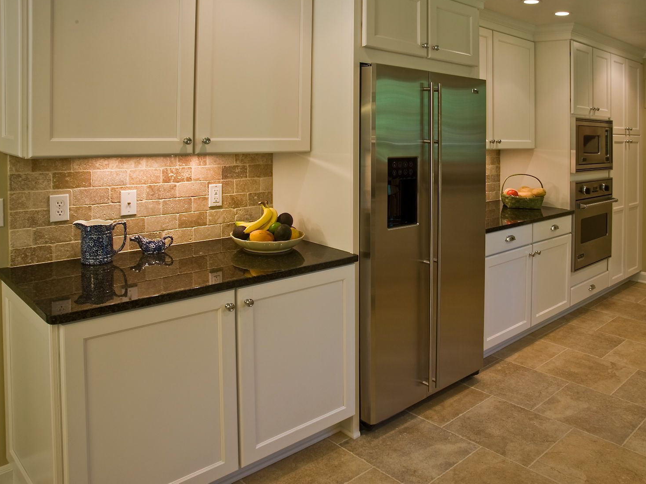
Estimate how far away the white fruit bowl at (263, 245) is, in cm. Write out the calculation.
Edges: (231, 239), (304, 234)
Real size ≈ 32.9 cm
Apparent size = √((304 − 231)² + (239 − 234)²) = 73 px
Focal length ≈ 580 px
Depth = focal length × real size ÷ apparent size = 580 × 32.9 ÷ 73 = 261.4 cm
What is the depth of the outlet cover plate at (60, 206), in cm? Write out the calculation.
Edges: (59, 194), (59, 221)
Real size ≈ 11.1 cm
Apparent size = 221 − 194 = 27 px
Depth = focal length × real size ÷ apparent size = 580 × 11.1 ÷ 27 = 238.4 cm
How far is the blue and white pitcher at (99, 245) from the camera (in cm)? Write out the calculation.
Edges: (73, 225), (126, 225)
Real size ≈ 21.7 cm
Apparent size = 126 − 73 = 53 px
Depth = focal length × real size ÷ apparent size = 580 × 21.7 ÷ 53 = 237.5 cm
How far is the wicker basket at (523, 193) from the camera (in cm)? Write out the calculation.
Edges: (500, 191), (545, 191)
Real size ≈ 33.1 cm
Apparent size = 545 − 500 = 45 px
Depth = focal length × real size ÷ apparent size = 580 × 33.1 ÷ 45 = 426.6 cm
